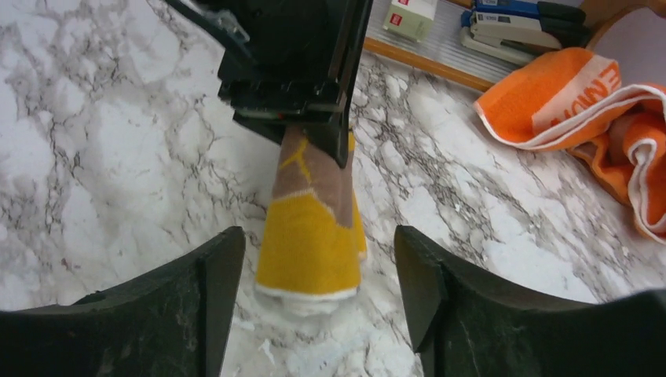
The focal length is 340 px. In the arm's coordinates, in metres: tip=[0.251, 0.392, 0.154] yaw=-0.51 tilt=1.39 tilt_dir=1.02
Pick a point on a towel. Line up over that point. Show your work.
Towel: at (312, 245)
Going straight down, the gripper lands at: (294, 280)
Offset right in the image ≈ 0.009 m
Offset up in the image ≈ 0.020 m
Image right, in the arm's axes = (cos(yaw), sin(yaw)) = (cos(-0.51), sin(-0.51)) = (0.873, -0.488)
Image up, in the arm's axes = (-sin(yaw), cos(yaw)) = (0.488, 0.873)
Move = offset right * image right + offset up * image up = 0.009 * (0.873, -0.488) + 0.020 * (0.488, 0.873) = (0.018, 0.013) m
Target = tip + move = (0.251, 0.392) + (0.018, 0.013) = (0.269, 0.405) m
Length of the move = sqrt(0.018^2 + 0.013^2) = 0.022 m
Lined up before moving (within 0.02 m)? 0.022 >= 0.02, so no
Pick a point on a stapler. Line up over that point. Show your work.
Stapler: at (512, 29)
Going straight down, the gripper lands at: (294, 280)
Offset right in the image ≈ 0.257 m
Offset up in the image ≈ 0.327 m
Image right, in the arm's axes = (cos(yaw), sin(yaw)) = (cos(-0.51), sin(-0.51)) = (0.873, -0.488)
Image up, in the arm's axes = (-sin(yaw), cos(yaw)) = (0.488, 0.873)
Move = offset right * image right + offset up * image up = 0.257 * (0.873, -0.488) + 0.327 * (0.488, 0.873) = (0.384, 0.160) m
Target = tip + move = (0.251, 0.392) + (0.384, 0.160) = (0.635, 0.552) m
Length of the move = sqrt(0.384^2 + 0.160^2) = 0.416 m
Lined up before moving (within 0.02 m)? 0.416 >= 0.02, so no
